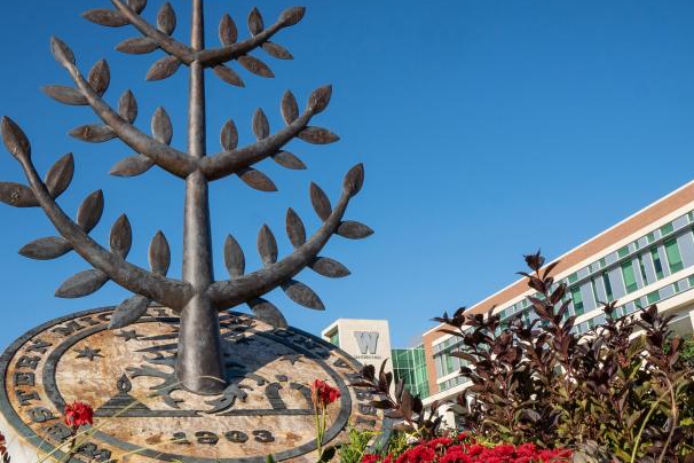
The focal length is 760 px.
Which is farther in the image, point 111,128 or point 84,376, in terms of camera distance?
point 111,128

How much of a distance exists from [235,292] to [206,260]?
0.42 metres

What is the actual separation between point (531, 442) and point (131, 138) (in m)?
4.90

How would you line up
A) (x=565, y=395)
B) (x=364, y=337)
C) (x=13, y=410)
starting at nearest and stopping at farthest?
(x=565, y=395), (x=13, y=410), (x=364, y=337)

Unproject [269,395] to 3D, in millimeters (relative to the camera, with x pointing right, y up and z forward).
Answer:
(-671, -1425, 6504)

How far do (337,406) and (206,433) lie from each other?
3.99 feet

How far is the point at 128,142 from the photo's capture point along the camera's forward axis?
7.27m

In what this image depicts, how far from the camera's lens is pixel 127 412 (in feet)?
18.9

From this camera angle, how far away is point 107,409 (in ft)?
18.7

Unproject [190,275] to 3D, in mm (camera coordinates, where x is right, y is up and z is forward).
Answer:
(-1451, -410, 6982)

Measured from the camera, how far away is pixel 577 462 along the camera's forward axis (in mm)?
2631

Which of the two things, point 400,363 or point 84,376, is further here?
point 400,363

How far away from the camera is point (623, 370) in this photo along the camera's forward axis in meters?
3.94

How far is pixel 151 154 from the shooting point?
7268mm

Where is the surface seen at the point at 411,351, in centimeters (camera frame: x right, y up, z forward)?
(479, -891, 5611)

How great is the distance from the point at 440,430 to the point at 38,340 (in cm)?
368

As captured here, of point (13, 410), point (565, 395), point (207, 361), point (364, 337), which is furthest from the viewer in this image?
point (364, 337)

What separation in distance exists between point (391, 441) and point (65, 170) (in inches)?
138

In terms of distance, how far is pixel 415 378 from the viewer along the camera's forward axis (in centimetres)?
5561

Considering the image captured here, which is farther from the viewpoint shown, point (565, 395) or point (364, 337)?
point (364, 337)

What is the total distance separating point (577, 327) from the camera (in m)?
39.5

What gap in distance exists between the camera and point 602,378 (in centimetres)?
358

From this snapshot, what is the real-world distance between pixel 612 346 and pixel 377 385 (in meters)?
1.36
